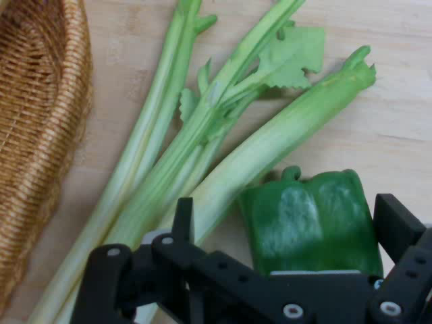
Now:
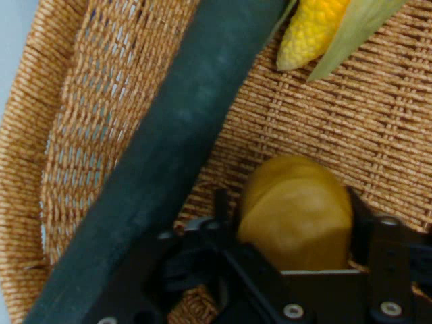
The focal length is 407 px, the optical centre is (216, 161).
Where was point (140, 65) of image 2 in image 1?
out of view
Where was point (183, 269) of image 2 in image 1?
moved
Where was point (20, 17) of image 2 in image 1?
out of view
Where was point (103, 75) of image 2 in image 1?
out of view
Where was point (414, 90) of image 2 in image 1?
out of view
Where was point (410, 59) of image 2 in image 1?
out of view
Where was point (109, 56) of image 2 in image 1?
out of view
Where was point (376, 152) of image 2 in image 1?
out of view
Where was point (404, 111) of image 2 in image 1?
out of view
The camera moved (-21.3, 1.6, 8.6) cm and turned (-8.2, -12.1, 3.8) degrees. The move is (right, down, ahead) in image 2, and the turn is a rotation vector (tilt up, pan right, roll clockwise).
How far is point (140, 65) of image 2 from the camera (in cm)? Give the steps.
Match in image 1: out of view, so can't triangulate
Depth: about 22.6 cm
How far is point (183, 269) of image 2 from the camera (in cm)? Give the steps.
Match in image 1: it moved, so can't triangulate
Depth: about 13.6 cm
